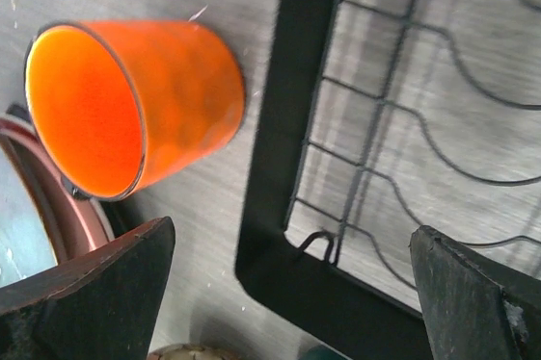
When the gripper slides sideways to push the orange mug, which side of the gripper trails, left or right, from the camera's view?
Right.
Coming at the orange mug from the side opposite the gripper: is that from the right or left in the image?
Left.
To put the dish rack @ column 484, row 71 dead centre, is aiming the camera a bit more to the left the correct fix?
No.
